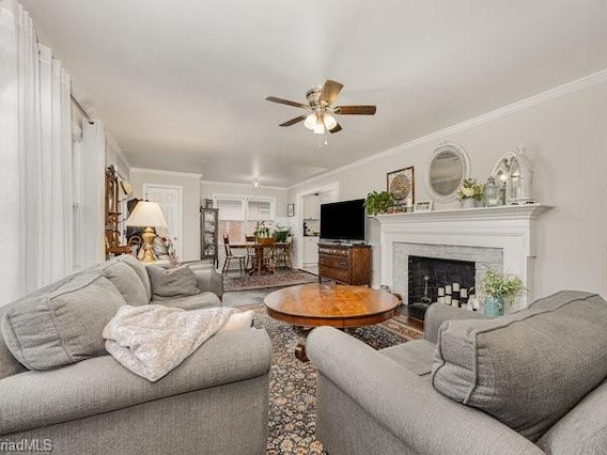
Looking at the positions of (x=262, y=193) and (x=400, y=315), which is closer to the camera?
(x=400, y=315)

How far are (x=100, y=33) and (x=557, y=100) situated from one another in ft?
12.1

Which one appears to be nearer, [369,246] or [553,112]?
[553,112]

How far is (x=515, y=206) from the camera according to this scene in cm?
270

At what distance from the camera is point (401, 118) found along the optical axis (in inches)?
130

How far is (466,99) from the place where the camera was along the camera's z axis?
281cm

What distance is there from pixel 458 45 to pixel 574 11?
0.61 metres

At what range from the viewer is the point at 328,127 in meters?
2.56

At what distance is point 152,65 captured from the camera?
7.72 ft

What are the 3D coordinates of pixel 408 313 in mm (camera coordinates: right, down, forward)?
(1397, 1137, 3796)

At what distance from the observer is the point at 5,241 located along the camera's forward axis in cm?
153

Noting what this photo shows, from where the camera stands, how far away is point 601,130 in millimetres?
2301

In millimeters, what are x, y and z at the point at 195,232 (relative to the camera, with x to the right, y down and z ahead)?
(-2531, 114, 7024)

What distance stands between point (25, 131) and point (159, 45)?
1.00 m

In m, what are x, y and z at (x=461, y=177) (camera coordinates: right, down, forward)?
(1.93, -0.61, 3.47)

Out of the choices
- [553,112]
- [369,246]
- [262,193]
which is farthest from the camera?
[262,193]

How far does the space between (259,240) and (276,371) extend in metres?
5.07

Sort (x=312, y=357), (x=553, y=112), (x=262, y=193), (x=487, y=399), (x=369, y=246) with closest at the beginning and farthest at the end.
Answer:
1. (x=487, y=399)
2. (x=312, y=357)
3. (x=553, y=112)
4. (x=369, y=246)
5. (x=262, y=193)

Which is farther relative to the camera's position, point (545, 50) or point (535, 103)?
point (535, 103)

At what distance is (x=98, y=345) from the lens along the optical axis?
43.6 inches

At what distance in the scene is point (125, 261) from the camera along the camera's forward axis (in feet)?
7.99

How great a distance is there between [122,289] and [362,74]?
2.36 m

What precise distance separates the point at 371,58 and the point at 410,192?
240cm
